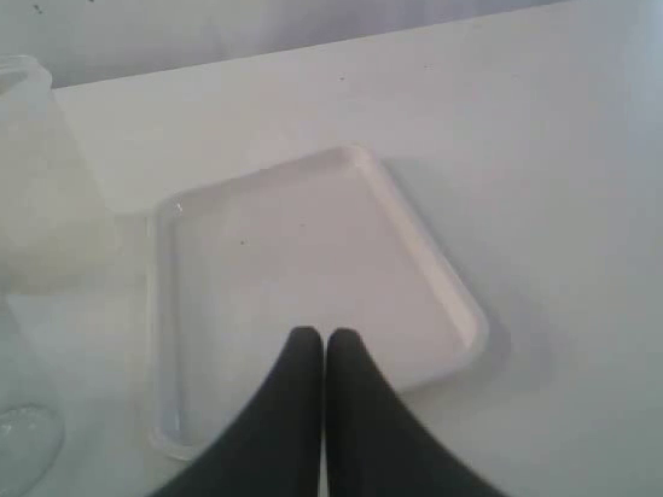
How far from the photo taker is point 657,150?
1.469 ft

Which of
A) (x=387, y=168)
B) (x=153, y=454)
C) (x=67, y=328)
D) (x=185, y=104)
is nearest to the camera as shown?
(x=153, y=454)

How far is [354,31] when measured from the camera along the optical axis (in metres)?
0.676

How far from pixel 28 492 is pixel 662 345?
1.119 feet

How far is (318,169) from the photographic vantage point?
0.489 meters

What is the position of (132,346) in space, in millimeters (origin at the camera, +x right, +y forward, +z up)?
(-126, 378, -62)

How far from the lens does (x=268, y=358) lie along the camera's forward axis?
35.2cm

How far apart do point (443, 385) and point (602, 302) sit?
10.7cm

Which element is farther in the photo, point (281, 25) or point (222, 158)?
point (281, 25)

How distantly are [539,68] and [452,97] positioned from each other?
3.61 inches

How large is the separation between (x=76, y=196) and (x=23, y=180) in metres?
0.047

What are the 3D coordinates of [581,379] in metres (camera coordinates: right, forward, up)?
(0.128, 0.314, -0.067)

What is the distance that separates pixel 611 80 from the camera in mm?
530

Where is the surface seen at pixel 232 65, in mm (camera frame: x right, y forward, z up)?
(-113, 670, 208)

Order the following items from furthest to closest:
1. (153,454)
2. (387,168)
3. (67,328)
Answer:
(387,168)
(67,328)
(153,454)

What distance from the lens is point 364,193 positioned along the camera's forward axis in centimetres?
45.7

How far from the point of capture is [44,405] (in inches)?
13.34

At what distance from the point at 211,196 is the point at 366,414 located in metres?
0.409

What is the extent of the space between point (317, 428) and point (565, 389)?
0.257 metres

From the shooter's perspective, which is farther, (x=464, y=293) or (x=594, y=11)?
(x=594, y=11)

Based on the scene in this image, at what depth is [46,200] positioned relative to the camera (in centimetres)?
38.0

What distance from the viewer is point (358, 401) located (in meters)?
0.089

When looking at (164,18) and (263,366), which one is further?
(164,18)
